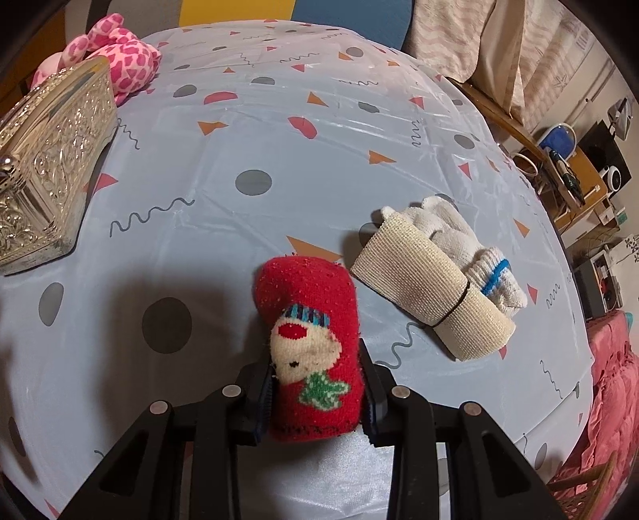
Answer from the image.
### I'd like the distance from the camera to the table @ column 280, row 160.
Roughly 18.4 centimeters.

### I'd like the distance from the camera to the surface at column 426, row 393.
Roughly 13.0 centimeters.

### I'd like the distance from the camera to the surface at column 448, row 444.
Roughly 6.2 centimeters.

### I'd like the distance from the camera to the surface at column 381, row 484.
Roughly 10.0 centimeters.

